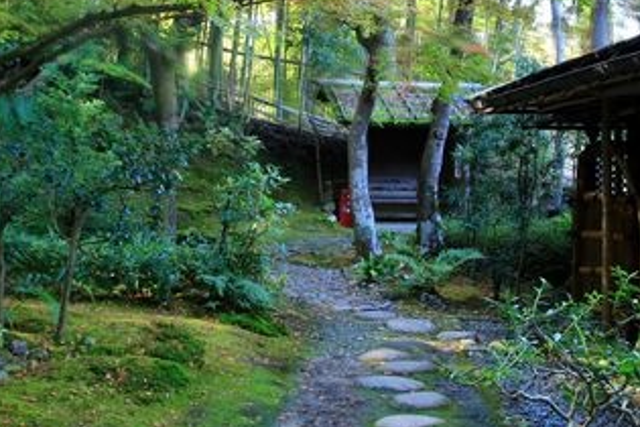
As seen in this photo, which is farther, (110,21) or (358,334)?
(358,334)

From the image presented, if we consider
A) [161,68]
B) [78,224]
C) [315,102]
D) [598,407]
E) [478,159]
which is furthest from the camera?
[315,102]

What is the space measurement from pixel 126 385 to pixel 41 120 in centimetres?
286

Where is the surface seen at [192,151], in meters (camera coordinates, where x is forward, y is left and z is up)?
(8.32, 1.16, 0.58)

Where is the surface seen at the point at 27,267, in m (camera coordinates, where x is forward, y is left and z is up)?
(9.78, 3.02, -0.53)

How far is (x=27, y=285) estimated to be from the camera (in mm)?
8970

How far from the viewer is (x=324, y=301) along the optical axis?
12.0m

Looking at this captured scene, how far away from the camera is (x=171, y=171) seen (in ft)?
26.2

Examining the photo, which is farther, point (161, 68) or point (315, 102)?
point (315, 102)

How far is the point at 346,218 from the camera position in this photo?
861 inches

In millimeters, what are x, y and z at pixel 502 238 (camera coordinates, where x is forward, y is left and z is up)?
(14126, -2905, -393)

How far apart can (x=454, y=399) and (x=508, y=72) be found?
16.6 m

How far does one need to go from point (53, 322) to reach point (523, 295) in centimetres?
656

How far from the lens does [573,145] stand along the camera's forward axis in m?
21.4

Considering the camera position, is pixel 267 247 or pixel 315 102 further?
pixel 315 102

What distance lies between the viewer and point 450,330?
406 inches

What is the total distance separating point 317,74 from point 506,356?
21.4 m

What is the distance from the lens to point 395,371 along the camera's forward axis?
818 centimetres

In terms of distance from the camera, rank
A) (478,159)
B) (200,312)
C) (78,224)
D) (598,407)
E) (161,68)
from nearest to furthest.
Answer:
(598,407) → (78,224) → (200,312) → (161,68) → (478,159)

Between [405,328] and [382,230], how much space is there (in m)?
7.94

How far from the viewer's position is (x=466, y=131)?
18.0 metres

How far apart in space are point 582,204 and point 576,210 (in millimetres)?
202

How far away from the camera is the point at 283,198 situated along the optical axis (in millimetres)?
23020
